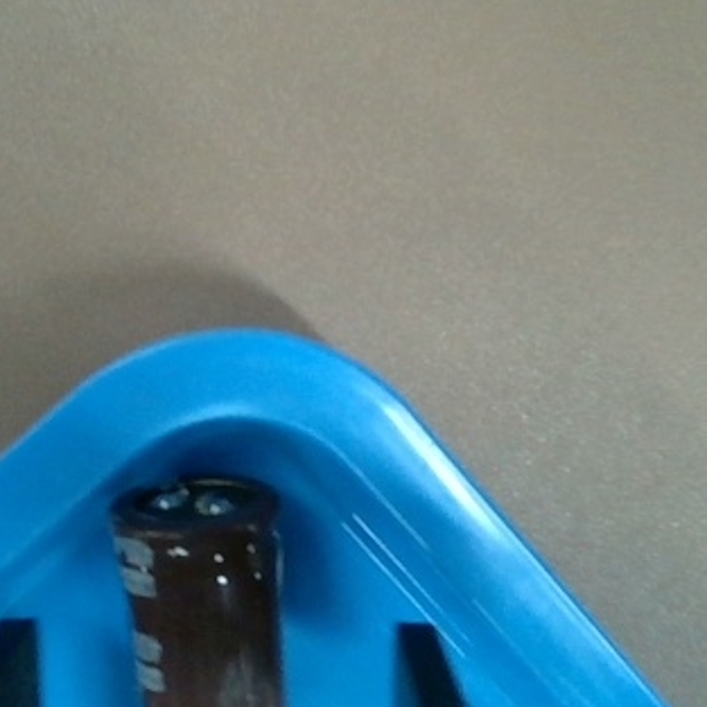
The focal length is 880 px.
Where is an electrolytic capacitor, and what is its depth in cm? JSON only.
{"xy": [208, 681], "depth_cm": 14.0}
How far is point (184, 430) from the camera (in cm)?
13.3
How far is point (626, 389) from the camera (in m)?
0.17
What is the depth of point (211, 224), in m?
0.16
